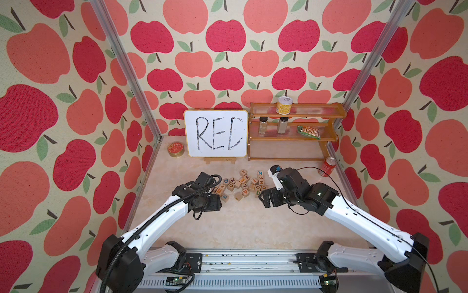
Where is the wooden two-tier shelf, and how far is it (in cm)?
(306, 133), 97.2 cm
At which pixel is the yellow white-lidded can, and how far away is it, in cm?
(282, 108), 90.3 cm
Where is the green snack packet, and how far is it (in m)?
(313, 132), 0.962 m
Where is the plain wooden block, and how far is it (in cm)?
(239, 195), 94.1 cm
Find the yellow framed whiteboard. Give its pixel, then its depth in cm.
(210, 133), 99.3 cm
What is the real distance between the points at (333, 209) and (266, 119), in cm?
60.1
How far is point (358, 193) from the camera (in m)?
0.975
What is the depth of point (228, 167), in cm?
107.2
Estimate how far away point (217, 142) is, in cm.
101.6
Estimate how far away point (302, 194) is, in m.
0.547
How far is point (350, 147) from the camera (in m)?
1.031
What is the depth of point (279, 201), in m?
0.658
